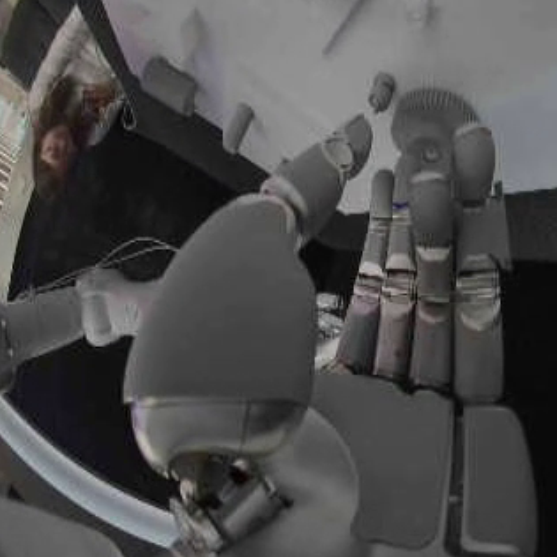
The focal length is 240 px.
**which of pixel 329,68 and pixel 352,106 does the camera see from farther away**
pixel 352,106

**What's the camera's distance to the small round gear at pixel 427,122 (millimeters)? A rough figure will do. Write numbers in words.**
one hundred eight millimetres

**Pixel 313,98 or pixel 458,38, farther from camera?**
pixel 313,98

**Quick one: pixel 460,75 nearer the lens than pixel 241,108?**
yes

**Report the depth value at pixel 241,91. Report lengths in millimeters. A rough figure will do. Write numbers in words.**
one hundred seventy-seven millimetres

